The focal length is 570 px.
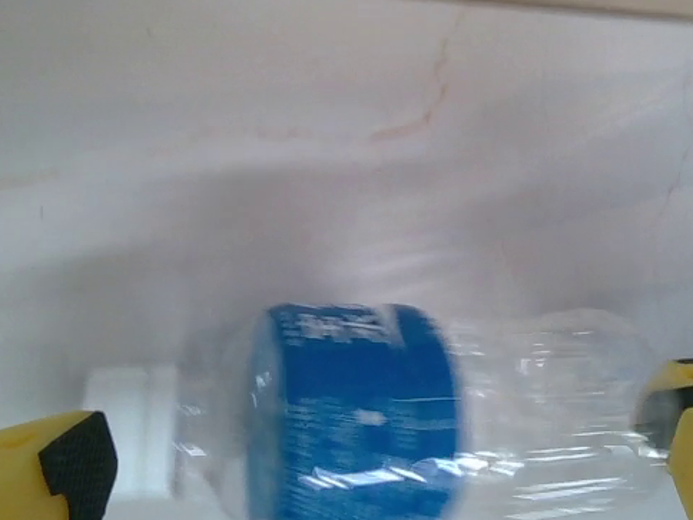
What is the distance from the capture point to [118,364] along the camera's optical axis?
17.1cm

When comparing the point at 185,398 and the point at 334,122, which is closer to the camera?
the point at 185,398

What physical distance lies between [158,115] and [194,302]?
0.063m

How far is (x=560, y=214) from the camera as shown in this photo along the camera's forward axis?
0.281 meters

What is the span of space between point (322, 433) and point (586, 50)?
0.287 metres

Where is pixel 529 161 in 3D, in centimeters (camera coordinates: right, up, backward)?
(9.2, 5.0, -27.6)

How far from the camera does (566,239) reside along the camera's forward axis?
280 mm

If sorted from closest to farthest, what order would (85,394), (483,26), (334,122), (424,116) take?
(85,394), (334,122), (424,116), (483,26)

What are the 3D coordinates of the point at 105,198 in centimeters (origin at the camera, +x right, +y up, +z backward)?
(-7.4, 1.9, -17.7)

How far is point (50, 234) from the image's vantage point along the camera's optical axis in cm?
16.8

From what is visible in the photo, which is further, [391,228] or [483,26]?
[483,26]

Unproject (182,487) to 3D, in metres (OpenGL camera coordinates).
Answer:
(-0.048, -0.067, -0.174)

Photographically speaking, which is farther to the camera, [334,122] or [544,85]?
[544,85]

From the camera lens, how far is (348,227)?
8.57 inches

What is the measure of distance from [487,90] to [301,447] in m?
0.201

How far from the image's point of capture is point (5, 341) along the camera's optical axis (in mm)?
158

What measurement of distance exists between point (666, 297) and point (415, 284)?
0.589ft

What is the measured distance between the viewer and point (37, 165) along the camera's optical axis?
0.169m

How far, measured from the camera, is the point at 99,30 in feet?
0.602

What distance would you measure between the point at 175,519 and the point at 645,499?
0.742 ft

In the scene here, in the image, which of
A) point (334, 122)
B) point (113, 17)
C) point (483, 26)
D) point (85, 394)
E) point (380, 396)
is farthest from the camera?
point (483, 26)

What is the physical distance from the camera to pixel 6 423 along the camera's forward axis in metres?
0.156

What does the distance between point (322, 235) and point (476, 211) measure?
0.262 ft
